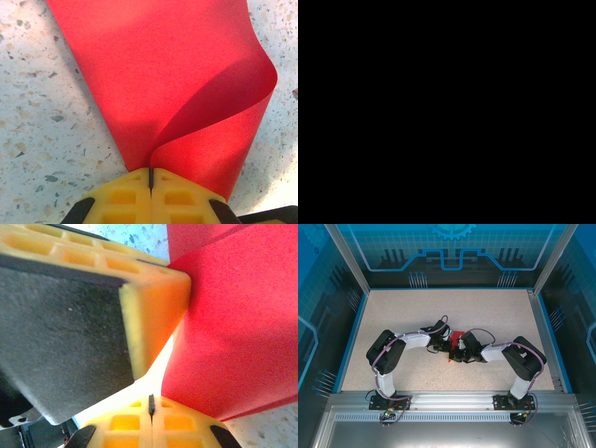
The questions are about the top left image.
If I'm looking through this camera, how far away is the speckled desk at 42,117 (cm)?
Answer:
Around 7.3cm.
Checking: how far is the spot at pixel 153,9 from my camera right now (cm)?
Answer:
Around 8.2cm.
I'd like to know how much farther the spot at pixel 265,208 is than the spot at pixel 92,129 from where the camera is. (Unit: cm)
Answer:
Around 5.6cm.
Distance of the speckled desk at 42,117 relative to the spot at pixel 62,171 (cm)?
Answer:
Around 2.5cm.
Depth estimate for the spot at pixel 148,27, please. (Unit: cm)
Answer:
Around 8.3cm.
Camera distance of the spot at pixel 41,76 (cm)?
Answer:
Around 7.1cm.
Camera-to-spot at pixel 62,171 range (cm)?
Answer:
Around 7.9cm.
